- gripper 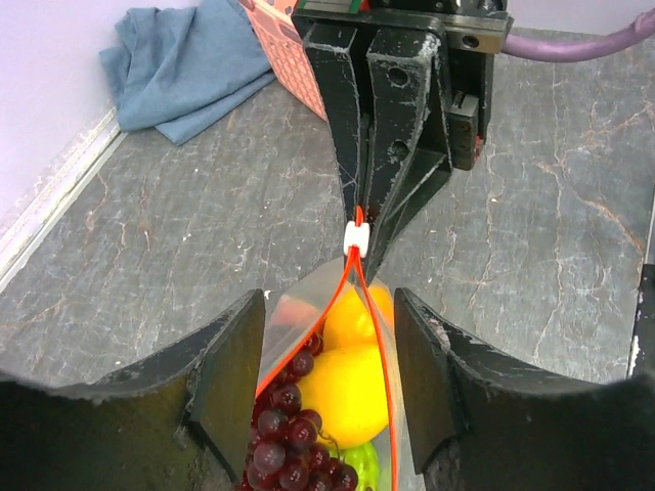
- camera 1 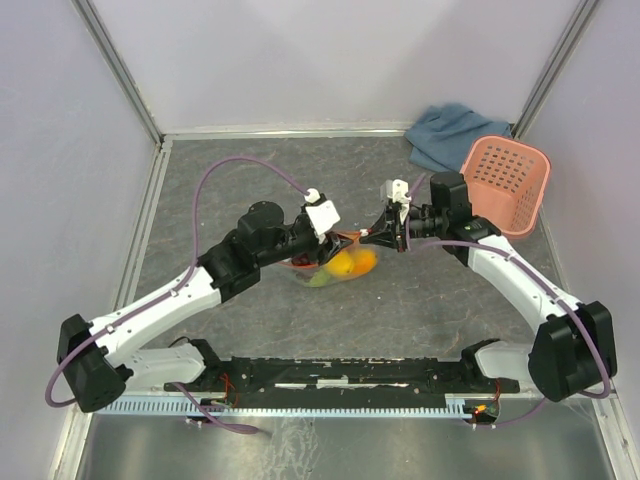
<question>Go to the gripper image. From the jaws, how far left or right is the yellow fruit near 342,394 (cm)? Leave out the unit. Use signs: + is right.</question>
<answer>0.8</answer>
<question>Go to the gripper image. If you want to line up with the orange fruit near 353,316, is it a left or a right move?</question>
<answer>right</answer>
